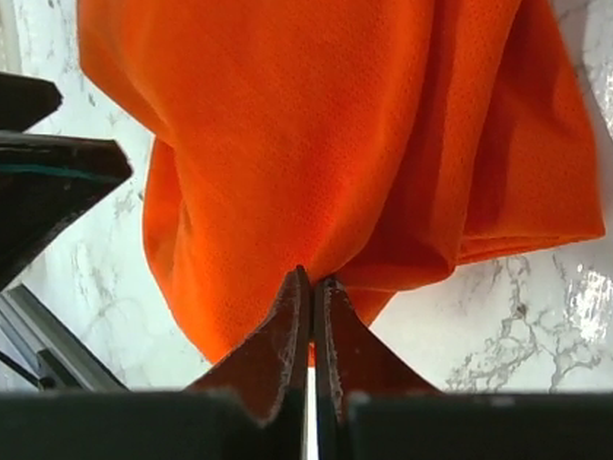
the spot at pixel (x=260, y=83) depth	15 cm
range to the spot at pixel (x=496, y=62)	13 cm
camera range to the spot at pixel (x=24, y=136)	16 cm
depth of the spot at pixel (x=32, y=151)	16 cm
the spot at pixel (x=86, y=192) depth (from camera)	18 cm
